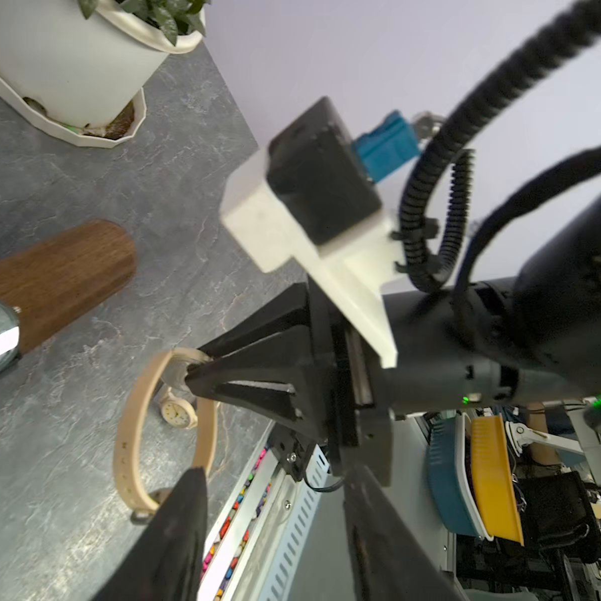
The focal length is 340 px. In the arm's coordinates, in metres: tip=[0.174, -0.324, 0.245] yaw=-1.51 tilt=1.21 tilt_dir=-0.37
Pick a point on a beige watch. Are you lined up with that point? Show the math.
Beige watch: at (130, 445)
Where the gripper would land if lowered straight down: (15, 506)
Error right in the image: about -0.004 m
Error up in the image: about 0.018 m
Image right, in the arm's axes = (cos(yaw), sin(yaw)) = (cos(-1.51), sin(-1.51)) = (0.061, -0.998)
Image up, in the arm's axes = (-sin(yaw), cos(yaw)) = (0.998, 0.061)
Move = error right * image right + error up * image up = -0.004 * (0.061, -0.998) + 0.018 * (0.998, 0.061) = (0.018, 0.005) m
Target = tip + move = (0.174, -0.324) + (0.018, 0.005) = (0.192, -0.319) m
Distance to move = sqrt(0.018^2 + 0.005^2) = 0.019 m
Lined up (within 0.02 m)? 0.019 < 0.02, so yes
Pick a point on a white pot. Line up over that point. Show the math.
White pot: at (73, 63)
Where the gripper would land if lowered straight down: (15, 506)
Error right in the image: about -0.082 m (as if seen from straight overhead; perspective puts the point's pixel right of the landing spot)
Error up in the image: about 0.288 m
Image right, in the arm's axes = (cos(yaw), sin(yaw)) = (cos(-1.51), sin(-1.51)) = (0.061, -0.998)
Image up, in the arm's axes = (-sin(yaw), cos(yaw)) = (0.998, 0.061)
Move = error right * image right + error up * image up = -0.082 * (0.061, -0.998) + 0.288 * (0.998, 0.061) = (0.282, 0.099) m
Target = tip + move = (0.174, -0.324) + (0.282, 0.099) = (0.456, -0.225) m
Distance to move = sqrt(0.282^2 + 0.099^2) = 0.299 m
Lined up before the move (within 0.02 m)? 0.299 >= 0.02, so no
